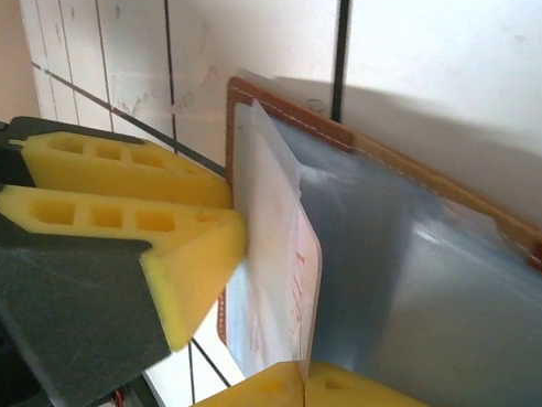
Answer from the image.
Q1. Compute the depth of the white credit card at 290,277 in camera coordinates. A rough figure will do.
A1. 103mm

Q2. What's the depth to the point at 524,120? A rough figure will do.
A2. 65mm

Q3. Please tell me the depth of the point at 343,35 as seen from the camera. A rough figure will do.
A3. 94mm

Q4. How far back from the lens is the point at 181,383? A rough figure will do.
A4. 259mm

Q5. depth of the point at 381,222 relative to the point at 526,137, how much more
A rough figure will do.
A5. 24mm

Q6. depth of the point at 241,304
A rough figure will do.
A6. 145mm

